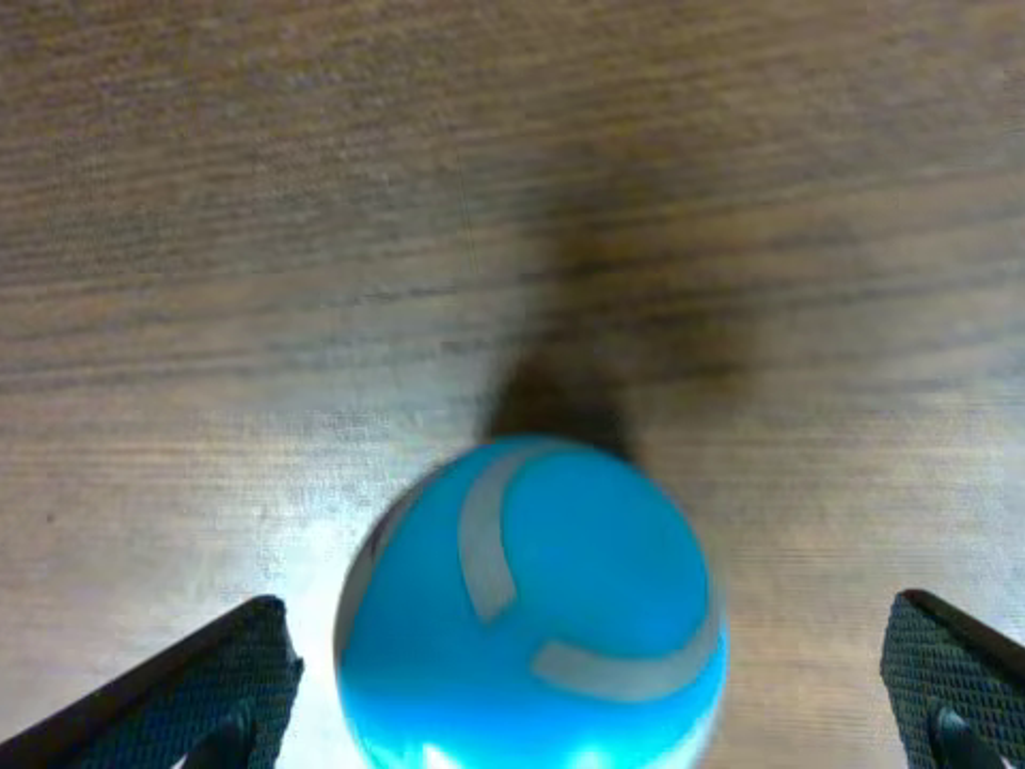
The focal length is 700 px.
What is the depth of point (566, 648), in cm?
8.5
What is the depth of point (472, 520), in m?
0.09
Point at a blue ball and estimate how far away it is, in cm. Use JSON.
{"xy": [534, 626], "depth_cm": 8.5}
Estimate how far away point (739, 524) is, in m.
0.13
